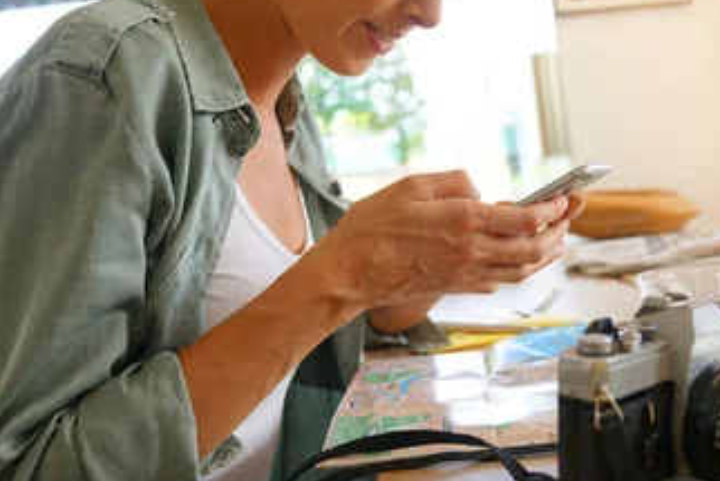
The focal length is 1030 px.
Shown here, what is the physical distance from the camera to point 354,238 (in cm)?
84

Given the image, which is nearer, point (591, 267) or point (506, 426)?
point (506, 426)

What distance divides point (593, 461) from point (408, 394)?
1.32ft

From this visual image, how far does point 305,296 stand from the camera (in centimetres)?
83

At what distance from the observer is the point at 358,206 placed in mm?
849

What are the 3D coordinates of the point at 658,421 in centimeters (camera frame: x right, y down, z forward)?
(19, 12, 66)

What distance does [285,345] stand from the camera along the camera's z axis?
839 mm

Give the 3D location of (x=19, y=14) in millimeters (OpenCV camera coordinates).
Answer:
(-1647, -1100, 5078)

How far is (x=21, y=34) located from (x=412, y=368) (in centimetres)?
441

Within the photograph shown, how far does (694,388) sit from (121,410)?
1.34 feet

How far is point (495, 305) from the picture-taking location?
4.96 ft

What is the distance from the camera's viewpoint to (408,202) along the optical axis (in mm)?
834

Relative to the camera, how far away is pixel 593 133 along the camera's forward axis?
3.94 metres

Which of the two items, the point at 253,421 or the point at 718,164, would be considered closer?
the point at 253,421

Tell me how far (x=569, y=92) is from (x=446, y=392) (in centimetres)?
311

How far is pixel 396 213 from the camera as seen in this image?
830 millimetres

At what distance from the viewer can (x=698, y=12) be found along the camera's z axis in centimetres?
394

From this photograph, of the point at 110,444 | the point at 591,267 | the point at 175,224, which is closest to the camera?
the point at 110,444

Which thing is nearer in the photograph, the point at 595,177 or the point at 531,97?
the point at 595,177

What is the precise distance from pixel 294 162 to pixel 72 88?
524mm

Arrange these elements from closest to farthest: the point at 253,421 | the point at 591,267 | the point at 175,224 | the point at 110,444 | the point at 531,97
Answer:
the point at 110,444, the point at 175,224, the point at 253,421, the point at 591,267, the point at 531,97

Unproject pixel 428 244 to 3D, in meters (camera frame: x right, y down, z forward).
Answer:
(0.06, 0.00, 0.83)

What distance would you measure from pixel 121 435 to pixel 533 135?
3.41 metres
